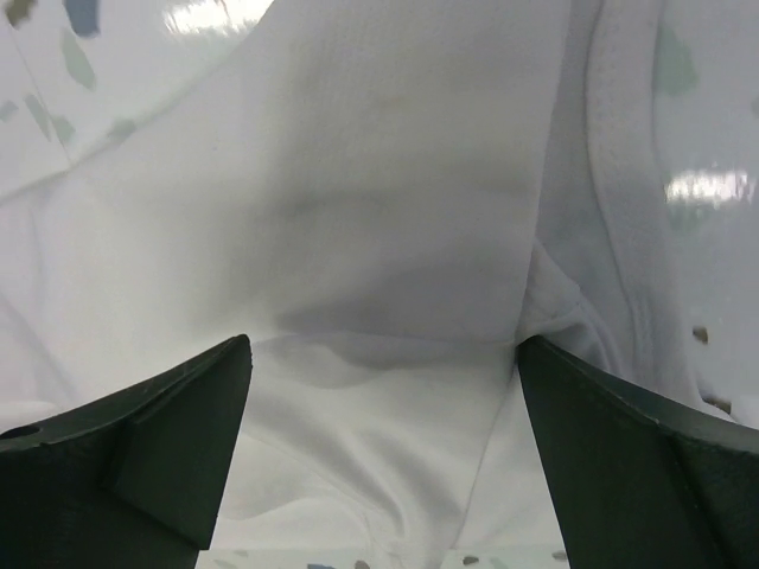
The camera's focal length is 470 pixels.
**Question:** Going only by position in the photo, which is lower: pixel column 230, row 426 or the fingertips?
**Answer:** pixel column 230, row 426

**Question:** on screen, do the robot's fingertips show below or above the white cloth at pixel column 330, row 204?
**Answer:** below

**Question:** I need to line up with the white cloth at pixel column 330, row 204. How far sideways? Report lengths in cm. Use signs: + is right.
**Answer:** -1.7

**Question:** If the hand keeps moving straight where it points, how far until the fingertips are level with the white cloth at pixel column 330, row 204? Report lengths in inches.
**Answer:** 1.3

